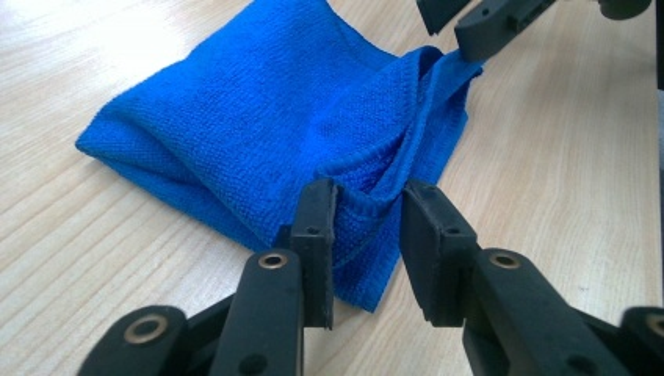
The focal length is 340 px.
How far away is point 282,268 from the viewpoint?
0.224 ft

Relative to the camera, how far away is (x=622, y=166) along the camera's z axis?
0.202 m

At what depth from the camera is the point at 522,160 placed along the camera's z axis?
0.630 feet

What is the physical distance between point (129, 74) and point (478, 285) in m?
0.202

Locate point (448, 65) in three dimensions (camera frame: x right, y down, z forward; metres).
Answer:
(0.053, -0.056, 0.153)

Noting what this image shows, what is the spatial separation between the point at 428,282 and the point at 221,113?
106 mm

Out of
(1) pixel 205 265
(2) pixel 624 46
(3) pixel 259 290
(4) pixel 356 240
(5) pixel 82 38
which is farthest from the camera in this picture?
(2) pixel 624 46

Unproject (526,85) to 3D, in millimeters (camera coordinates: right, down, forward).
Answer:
(136, -71, 233)

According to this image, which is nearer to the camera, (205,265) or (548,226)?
(205,265)

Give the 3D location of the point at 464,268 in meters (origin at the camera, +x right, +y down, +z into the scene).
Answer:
(0.029, 0.018, 0.074)

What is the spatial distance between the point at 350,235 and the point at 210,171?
0.063m

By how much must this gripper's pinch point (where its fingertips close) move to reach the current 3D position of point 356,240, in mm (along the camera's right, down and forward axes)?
(-3, 9, -11)

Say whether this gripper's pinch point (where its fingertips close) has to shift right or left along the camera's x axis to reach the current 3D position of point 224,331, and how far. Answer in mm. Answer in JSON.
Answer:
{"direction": "left", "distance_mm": 27}

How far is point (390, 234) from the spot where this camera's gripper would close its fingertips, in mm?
30

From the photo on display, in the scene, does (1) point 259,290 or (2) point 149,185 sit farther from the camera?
(2) point 149,185

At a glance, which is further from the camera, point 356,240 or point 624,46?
point 624,46

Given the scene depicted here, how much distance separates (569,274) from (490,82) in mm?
134

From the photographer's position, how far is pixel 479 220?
0.165 metres

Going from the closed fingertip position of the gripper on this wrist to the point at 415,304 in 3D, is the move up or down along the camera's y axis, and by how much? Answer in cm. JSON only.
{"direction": "down", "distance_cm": 4.1}

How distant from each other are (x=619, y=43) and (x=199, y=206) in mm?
358

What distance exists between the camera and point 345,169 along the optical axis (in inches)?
5.03

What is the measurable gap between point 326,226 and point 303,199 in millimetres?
16

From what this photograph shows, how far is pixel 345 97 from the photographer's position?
0.177 m

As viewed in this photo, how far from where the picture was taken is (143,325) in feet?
0.183

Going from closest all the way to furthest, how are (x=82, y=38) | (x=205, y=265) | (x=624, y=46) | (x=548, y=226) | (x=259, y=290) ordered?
(x=259, y=290), (x=205, y=265), (x=548, y=226), (x=82, y=38), (x=624, y=46)

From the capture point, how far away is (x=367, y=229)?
0.332ft

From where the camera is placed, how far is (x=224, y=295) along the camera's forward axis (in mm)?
130
